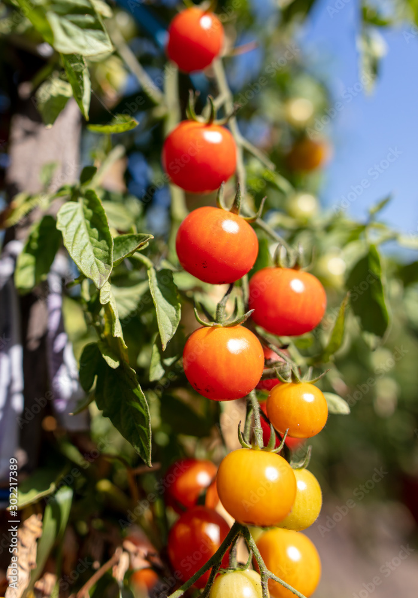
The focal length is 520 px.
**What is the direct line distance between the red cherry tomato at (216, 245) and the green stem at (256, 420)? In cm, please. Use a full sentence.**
Taking depth into account, the red cherry tomato at (216, 245) and the green stem at (256, 420) are 6.4 cm apart.

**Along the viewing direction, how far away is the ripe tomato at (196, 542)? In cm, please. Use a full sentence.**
Looking through the camera, the ripe tomato at (196, 542) is about 21.7 cm away.

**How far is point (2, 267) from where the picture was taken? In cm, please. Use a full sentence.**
The depth of point (2, 267) is 27.4 cm.

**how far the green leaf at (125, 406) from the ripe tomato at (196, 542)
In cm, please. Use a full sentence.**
The estimated distance from the ripe tomato at (196, 542) to the green leaf at (125, 406) is 7.0 cm.

